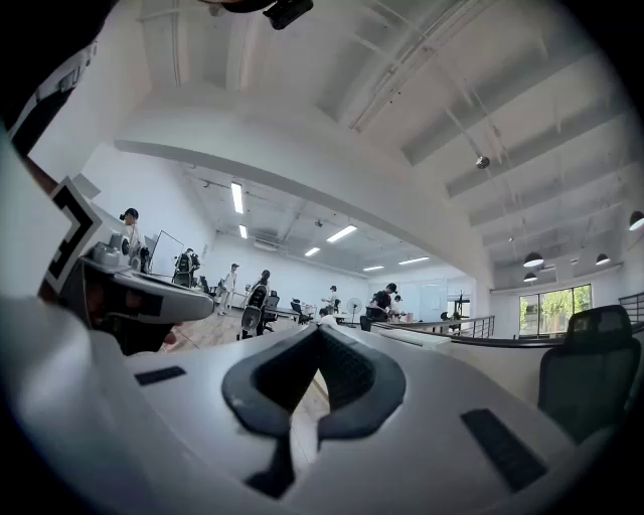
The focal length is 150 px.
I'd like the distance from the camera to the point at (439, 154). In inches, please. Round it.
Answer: 76 in
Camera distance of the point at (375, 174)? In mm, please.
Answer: 1768 mm
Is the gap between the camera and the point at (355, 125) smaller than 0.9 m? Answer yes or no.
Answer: no
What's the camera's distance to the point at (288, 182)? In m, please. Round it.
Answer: 1.31 m
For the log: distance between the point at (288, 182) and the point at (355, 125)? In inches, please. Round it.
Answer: 54 in
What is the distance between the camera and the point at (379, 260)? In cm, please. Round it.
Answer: 535 cm
